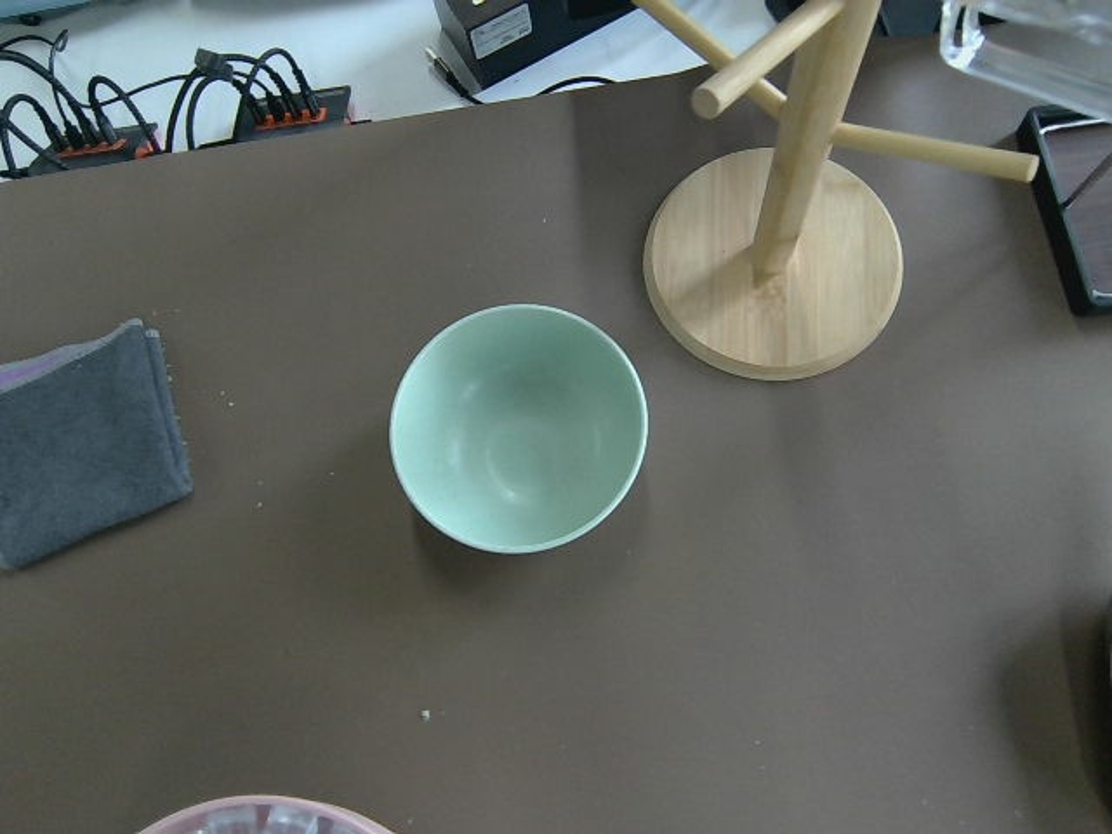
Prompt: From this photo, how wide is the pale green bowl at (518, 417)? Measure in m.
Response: 0.133

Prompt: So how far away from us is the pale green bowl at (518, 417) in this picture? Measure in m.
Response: 0.462

